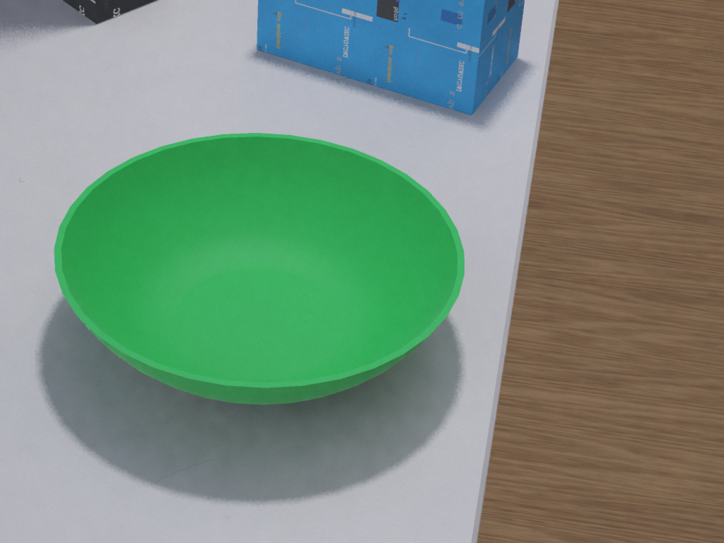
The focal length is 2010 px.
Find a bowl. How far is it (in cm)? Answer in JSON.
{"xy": [259, 266], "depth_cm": 90.4}
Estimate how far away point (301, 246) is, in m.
0.91
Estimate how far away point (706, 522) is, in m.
2.00
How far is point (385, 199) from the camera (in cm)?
90.0
